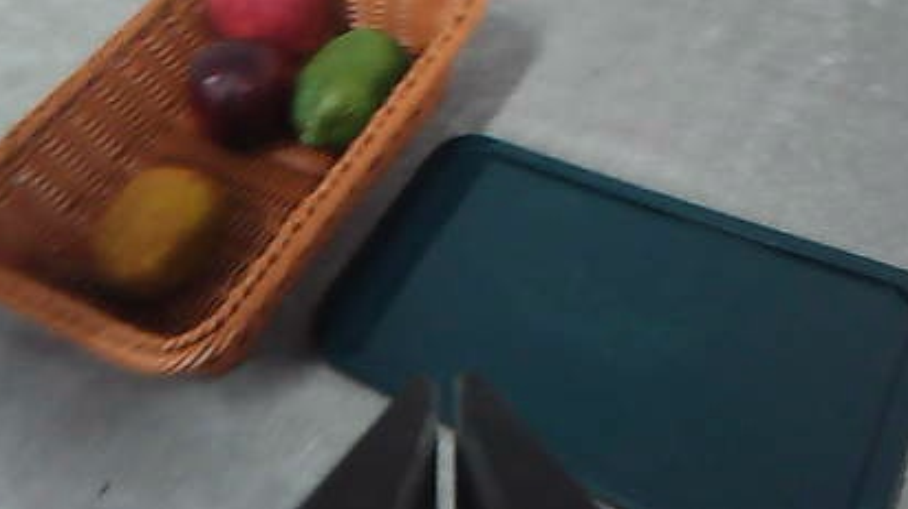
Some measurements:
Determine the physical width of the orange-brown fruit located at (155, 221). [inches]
About 2.3 inches
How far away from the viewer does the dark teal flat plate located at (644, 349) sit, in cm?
About 45.9 centimetres
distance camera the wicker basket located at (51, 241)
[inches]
About 21.3 inches
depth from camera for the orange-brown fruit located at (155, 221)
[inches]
About 19.0 inches
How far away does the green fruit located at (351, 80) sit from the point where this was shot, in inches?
About 20.7 inches
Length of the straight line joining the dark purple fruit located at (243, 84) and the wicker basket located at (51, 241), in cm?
About 13.5 centimetres
